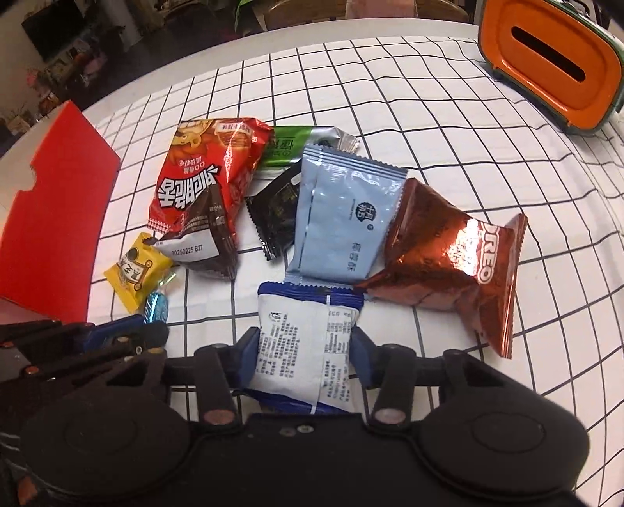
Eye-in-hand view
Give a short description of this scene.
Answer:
Several wrapped snack packets of various colours lie in a group on a cloth-covered table. A black gripper reaches in from the bottom, with one packet between its jaws. Other containers stand near the edges of the table, and a dim room is visible behind it.
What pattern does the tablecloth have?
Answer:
A grid of thin dark lines
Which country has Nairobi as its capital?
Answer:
Nairobi is the capital of Kenya.
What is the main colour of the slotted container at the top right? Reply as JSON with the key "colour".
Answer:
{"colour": "orange"}
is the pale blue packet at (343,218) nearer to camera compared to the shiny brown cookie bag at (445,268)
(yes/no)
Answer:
No.
